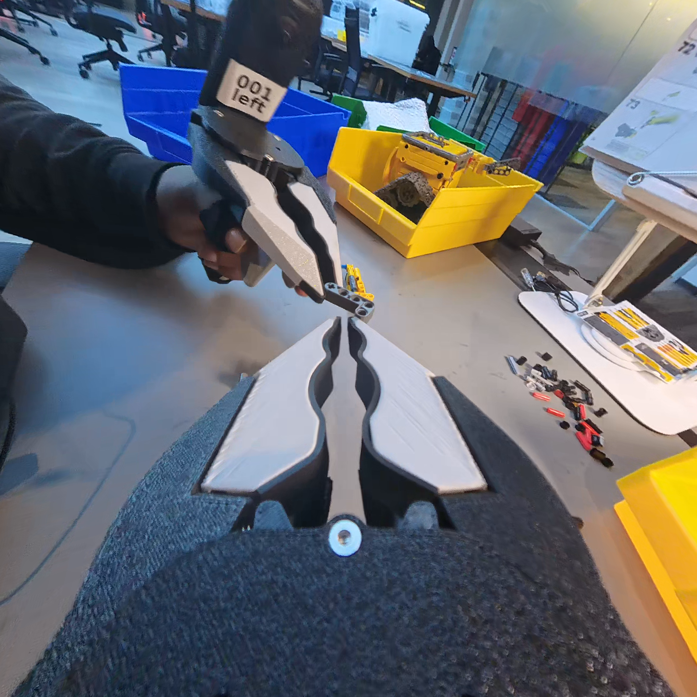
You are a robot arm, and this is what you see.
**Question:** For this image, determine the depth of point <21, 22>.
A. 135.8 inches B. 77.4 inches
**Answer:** A

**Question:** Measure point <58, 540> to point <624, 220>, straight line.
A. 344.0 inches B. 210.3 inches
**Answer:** B

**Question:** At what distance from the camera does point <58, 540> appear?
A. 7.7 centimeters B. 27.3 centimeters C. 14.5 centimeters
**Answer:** C

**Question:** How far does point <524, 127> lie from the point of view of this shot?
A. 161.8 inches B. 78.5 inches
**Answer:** A

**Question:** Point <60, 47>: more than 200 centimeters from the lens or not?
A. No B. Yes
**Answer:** B

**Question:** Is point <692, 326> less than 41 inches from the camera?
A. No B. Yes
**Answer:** A

